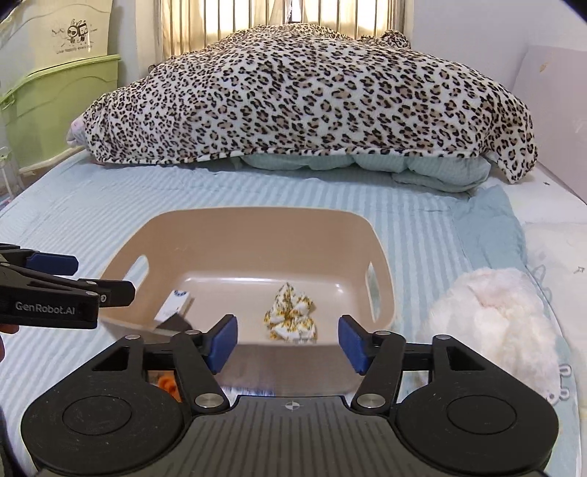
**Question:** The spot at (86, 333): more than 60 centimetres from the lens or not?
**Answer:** Nope.

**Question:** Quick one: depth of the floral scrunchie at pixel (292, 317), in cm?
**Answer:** 33.4

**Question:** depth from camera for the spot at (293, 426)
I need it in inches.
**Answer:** 2.0

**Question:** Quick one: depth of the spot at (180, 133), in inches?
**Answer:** 26.2

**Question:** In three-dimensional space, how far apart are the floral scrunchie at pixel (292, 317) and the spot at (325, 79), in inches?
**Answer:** 20.9

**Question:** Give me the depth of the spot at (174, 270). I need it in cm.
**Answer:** 39.7

